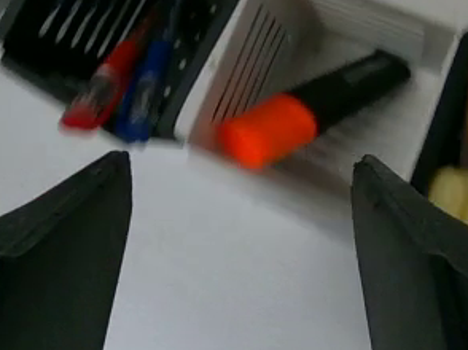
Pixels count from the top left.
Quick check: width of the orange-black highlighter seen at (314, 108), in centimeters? Approximately 2.2cm.
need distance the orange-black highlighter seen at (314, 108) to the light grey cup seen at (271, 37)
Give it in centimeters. Roughly 3.5cm.
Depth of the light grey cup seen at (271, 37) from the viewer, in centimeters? It's about 26.4cm away.
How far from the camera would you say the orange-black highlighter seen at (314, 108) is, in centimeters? Roughly 25.8cm.
